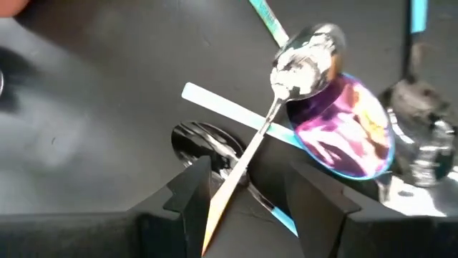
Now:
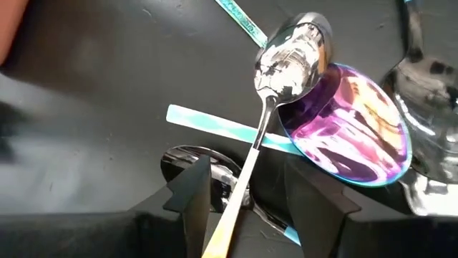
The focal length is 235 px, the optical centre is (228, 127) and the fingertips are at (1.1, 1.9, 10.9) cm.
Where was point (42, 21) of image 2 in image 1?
out of view
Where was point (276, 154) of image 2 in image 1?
[277, 142]
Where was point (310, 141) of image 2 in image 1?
[311, 134]
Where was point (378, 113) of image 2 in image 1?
[372, 120]
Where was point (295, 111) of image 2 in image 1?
[300, 108]
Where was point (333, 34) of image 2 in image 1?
[346, 47]
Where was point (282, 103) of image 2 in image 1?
[291, 99]
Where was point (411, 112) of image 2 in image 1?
[399, 124]
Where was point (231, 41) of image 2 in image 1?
[251, 34]
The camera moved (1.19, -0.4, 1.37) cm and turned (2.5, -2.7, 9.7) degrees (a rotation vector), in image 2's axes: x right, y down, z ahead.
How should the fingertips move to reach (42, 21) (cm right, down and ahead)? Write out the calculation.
Match in image 1: out of view, so can't triangulate
Depth by eye ≈ 23.5 cm
Right of the camera ≈ -18.9 cm
Down from the camera ≈ -10.7 cm
Offset = (right, down, depth) − fingertips = (-18.9, -10.7, 23.5) − (1.1, 1.9, 10.9) = (-20.0, -12.6, 12.6) cm
Is that point where the fingertips would close? no
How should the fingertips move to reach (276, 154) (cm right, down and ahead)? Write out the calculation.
Match in image 1: (277, 142)
Lens distortion: small
Without the rotation = (277, 142) rotated by (-2.5, 2.7, -9.7) degrees = (292, 143)
Parallax in x = 292 − 276 = 16 px
Pixels from centre = 292 − 228 = 64 px
Depth = (focal length × move right − pixels from centre × move ahead) / parallax = (235 × 1.19 − 64 × 1.37) / 16 = (279.65 − 87.68) / 16 = 191.97 / 16 = 12.0 cm
Right of the camera = (x − centre x) × depth / focal length = (276 − 228) × 12.0 / 235 = 2.5 cm
Down from the camera = (y − centre y) × depth / focal length = (154 − 127) × 12.0 / 235 = 1.4 cm
Offset = (right, down, depth) − fingertips = (2.5, 1.4, 12.0) − (1.1, 1.9, 10.9) = (1.4, -0.5, 1.1) cm
Is that point where the fingertips would close? maybe
